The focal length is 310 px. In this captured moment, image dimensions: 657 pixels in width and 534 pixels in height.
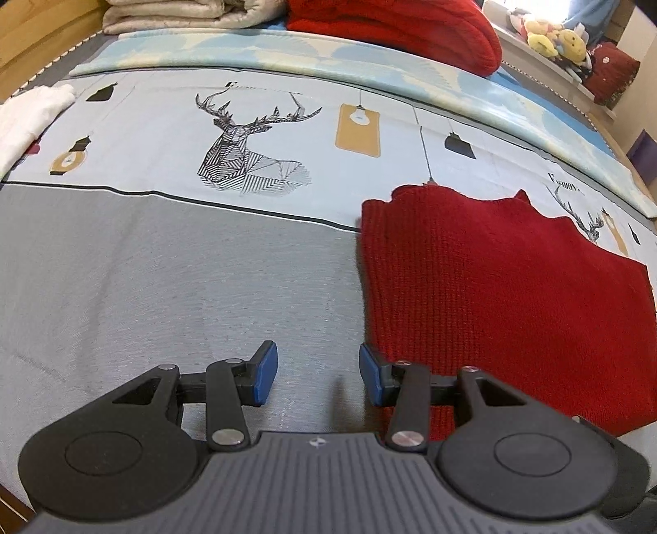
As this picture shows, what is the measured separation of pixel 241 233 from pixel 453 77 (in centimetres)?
64.5

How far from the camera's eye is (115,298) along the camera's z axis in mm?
214

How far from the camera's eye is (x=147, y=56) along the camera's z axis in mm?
423

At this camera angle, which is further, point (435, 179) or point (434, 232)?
point (435, 179)

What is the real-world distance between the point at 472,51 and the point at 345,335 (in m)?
0.766

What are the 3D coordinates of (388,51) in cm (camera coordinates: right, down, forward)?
(16.1, -52.8, 56.6)

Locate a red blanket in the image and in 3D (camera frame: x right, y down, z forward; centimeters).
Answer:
(393,30), at (17.8, -58.9, 54.5)

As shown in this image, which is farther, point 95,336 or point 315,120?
point 315,120

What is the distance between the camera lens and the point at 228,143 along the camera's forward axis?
1.055ft

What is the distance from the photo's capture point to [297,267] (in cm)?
25.7

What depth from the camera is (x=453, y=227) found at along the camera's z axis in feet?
0.785

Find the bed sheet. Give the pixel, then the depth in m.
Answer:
(184,287), 0.231 m

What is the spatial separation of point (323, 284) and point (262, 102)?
0.289 m

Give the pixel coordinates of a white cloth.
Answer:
(29,115)

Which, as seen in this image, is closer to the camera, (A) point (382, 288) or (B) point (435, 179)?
(A) point (382, 288)

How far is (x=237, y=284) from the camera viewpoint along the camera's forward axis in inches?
9.44

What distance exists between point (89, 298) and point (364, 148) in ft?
1.120

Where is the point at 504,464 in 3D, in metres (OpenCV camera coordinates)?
(0.038, 0.039, 0.046)

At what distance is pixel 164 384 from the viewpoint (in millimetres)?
81

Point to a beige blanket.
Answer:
(184, 14)

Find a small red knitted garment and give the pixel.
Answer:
(500, 296)

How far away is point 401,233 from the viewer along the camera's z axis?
24.4 centimetres
